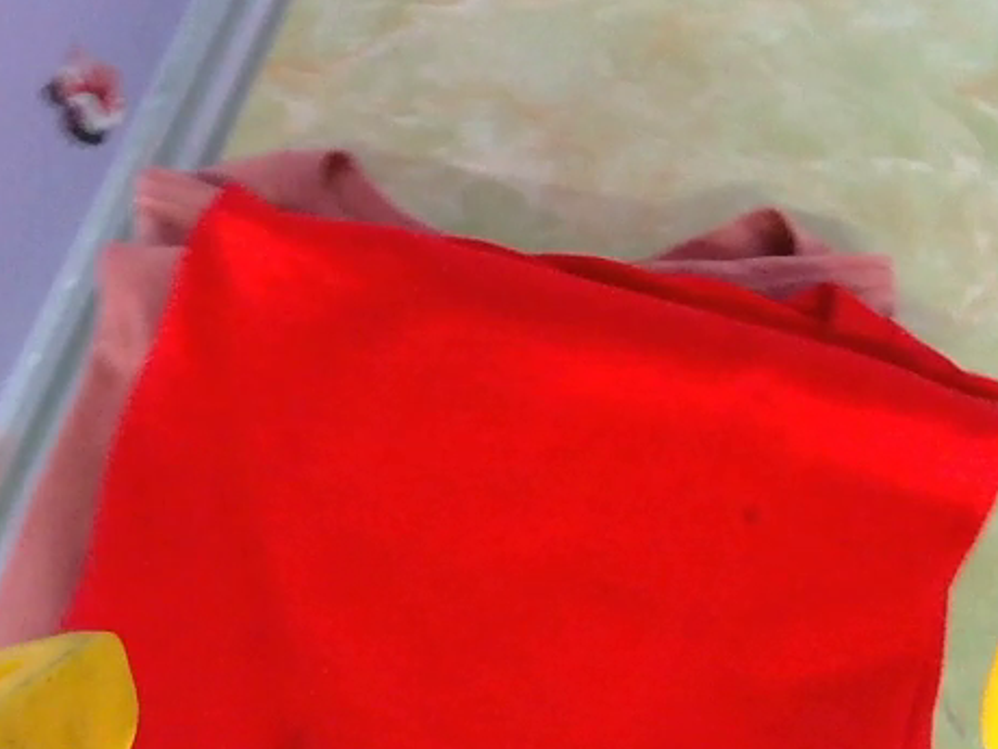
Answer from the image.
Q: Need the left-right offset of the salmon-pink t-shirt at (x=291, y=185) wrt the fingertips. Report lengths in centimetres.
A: Roughly 10.0cm to the left for the salmon-pink t-shirt at (x=291, y=185).
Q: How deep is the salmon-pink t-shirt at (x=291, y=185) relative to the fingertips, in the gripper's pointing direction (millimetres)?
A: About 239mm along the axis.
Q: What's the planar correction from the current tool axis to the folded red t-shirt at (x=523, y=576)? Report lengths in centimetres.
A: The sideways and vertical offset from the gripper's axis to the folded red t-shirt at (x=523, y=576) is 0.9cm to the left and 9.3cm down.
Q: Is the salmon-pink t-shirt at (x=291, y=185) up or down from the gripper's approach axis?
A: To aim directly at the salmon-pink t-shirt at (x=291, y=185), the end effector must shift, in its own frame, down.
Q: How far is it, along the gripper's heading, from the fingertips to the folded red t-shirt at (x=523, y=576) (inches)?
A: 4.2in forward.
